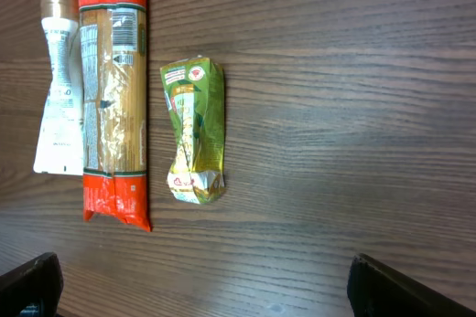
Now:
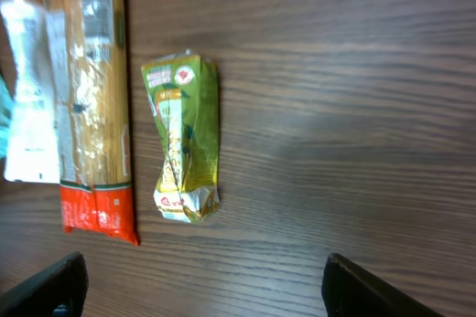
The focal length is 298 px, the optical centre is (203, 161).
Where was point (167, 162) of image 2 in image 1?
[180, 145]
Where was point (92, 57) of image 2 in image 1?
[118, 61]
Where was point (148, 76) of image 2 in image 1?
[166, 75]
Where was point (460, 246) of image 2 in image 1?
[434, 217]
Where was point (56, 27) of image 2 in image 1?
[89, 37]
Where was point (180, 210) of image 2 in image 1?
[190, 190]
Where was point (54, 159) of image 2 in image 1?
[78, 153]
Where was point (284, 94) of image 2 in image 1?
[280, 91]
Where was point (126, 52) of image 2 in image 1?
[146, 59]
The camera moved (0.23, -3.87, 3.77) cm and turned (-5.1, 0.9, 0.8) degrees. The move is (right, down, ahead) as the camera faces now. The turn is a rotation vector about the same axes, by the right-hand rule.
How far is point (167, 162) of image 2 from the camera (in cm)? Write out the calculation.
Same point in image 1: (180, 145)
Lens distortion: small
Without the rotation = (180, 145) rotated by (5.1, -0.9, -0.8) degrees = (175, 119)
Disparity in y = 119 − 162 = -43 px
Pixels from centre = 119 − 161 = -42 px
Depth = (focal length × move down − pixels from centre × move ahead) ÷ disparity = (298 × (-3.87) − (-42) × 3.77) ÷ (-43) = (-1153.26 − (-158.34)) ÷ (-43) = -994.92 ÷ (-43) = 23.1 cm
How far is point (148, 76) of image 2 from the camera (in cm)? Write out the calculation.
Same point in image 1: (166, 75)
Lens distortion: small
Without the rotation = (166, 75) rotated by (5.1, -0.9, -0.8) degrees = (159, 46)
Disparity in y = 46 − 76 = -30 px
Pixels from centre = 46 − 161 = -115 px
Depth = (focal length × move down − pixels from centre × move ahead) ÷ disparity = (298 × (-3.87) − (-115) × 3.77) ÷ (-30) = (-1153.26 − (-433.55)) ÷ (-30) = -719.71 ÷ (-30) = 24.0 cm
